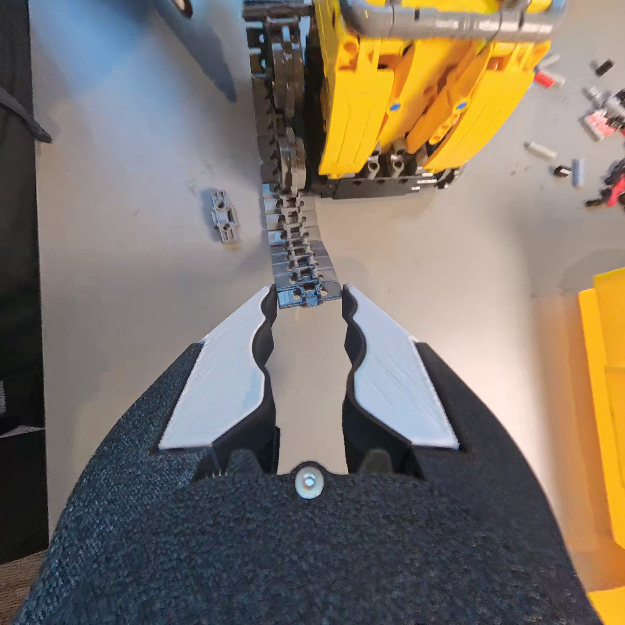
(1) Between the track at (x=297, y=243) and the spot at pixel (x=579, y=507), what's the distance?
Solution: 11.2 in
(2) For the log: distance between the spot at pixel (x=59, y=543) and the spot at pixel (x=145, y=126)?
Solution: 9.5 in
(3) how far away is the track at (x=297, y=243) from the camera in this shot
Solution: 7.0 in
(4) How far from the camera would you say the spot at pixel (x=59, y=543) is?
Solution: 1.9 in
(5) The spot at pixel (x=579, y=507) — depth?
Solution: 7.7 in
